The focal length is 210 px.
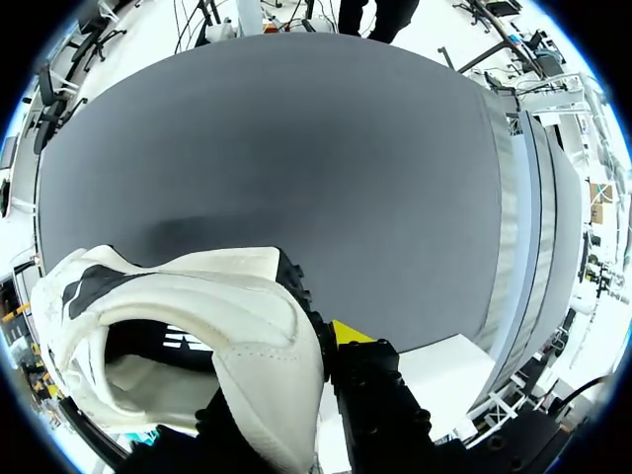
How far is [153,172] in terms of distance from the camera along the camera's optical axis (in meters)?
0.272

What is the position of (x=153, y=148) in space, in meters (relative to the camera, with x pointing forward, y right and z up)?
(0.264, -0.289, 0.169)

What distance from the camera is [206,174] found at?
11.28 inches

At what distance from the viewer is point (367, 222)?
1.072 feet

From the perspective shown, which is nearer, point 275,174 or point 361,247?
point 275,174

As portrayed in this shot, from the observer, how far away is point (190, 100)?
10.18 inches

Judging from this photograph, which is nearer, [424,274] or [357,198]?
[357,198]

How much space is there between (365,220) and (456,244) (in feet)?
0.701

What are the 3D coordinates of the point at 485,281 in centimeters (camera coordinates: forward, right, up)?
(38.3, 42.6, -9.9)

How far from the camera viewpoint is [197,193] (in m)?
0.289

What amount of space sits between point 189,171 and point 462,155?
1.715ft

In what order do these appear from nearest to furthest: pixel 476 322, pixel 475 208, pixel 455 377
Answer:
pixel 455 377 < pixel 475 208 < pixel 476 322

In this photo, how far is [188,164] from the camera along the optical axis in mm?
279

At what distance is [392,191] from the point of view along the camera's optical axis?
1.062ft

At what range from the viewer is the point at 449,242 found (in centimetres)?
35.2

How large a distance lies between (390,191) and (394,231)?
0.068 metres

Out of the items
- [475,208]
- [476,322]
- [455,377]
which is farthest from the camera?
[476,322]

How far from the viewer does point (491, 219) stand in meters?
0.360

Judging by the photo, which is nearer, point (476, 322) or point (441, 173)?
point (441, 173)

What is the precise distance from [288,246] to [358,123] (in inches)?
9.15

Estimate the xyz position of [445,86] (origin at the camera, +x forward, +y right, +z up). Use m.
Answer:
(0.303, 0.301, 0.356)

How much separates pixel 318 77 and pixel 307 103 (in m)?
0.062

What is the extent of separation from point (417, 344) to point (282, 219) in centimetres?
38.2
